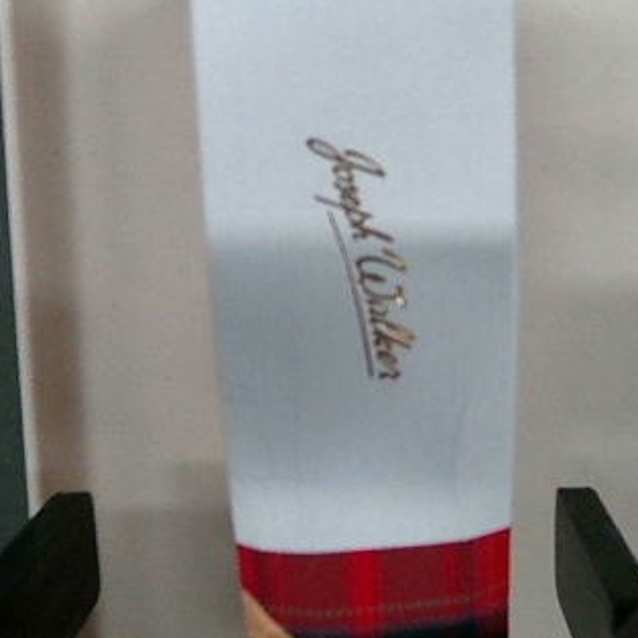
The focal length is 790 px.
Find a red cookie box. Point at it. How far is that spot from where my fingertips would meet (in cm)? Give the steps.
Where the fingertips would meet: pixel (319, 492), depth ≈ 16.3 cm
Red cookie box: pixel (352, 252), depth ≈ 9.7 cm
Forward = object depth - fingertip depth = 9.7 - 16.3 = -6.6 cm
Right of the fingertips ≈ 0.9 cm
Down from the fingertips ≈ -5.1 cm
Straight-line distance = √(forward² + right² + down²) = √((-6.6)² + 0.9² + (-5.1)²) = 8.4 cm
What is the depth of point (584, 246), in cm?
18.3
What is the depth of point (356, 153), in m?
0.10
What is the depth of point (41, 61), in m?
0.17
